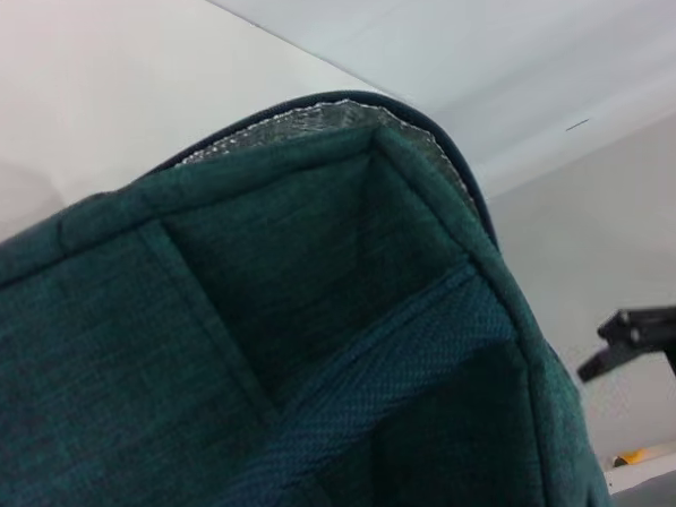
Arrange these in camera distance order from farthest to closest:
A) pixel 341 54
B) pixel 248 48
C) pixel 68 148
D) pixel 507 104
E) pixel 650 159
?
pixel 650 159
pixel 507 104
pixel 341 54
pixel 248 48
pixel 68 148

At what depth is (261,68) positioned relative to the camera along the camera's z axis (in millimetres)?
540

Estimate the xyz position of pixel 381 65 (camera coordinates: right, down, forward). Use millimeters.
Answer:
(44, -192, 704)

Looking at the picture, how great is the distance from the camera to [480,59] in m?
0.78

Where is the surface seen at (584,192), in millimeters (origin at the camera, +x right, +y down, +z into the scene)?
(549, -135, 1550)

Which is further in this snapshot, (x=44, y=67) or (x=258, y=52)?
(x=258, y=52)

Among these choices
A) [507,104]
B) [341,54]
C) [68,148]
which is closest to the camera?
[68,148]

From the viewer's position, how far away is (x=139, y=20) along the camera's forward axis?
16.72 inches

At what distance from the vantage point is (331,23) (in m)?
0.59

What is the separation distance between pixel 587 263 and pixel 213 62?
1.27 metres

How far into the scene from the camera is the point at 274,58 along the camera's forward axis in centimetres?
57.1

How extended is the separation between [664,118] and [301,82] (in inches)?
44.19

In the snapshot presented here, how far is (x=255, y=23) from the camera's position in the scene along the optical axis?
55.0cm

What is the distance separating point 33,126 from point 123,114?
0.213ft

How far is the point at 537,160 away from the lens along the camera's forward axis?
55.14 inches

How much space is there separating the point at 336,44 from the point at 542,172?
1.02 metres

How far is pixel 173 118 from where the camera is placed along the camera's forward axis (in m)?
0.41

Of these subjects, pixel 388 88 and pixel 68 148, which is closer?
pixel 68 148

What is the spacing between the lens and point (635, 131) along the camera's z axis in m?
1.49

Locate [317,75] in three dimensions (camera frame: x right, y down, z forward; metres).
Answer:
(-0.019, -0.164, 0.635)

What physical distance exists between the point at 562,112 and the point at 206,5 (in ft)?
2.52

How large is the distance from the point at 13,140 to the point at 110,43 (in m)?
0.11

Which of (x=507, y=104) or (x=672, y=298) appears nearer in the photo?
(x=507, y=104)
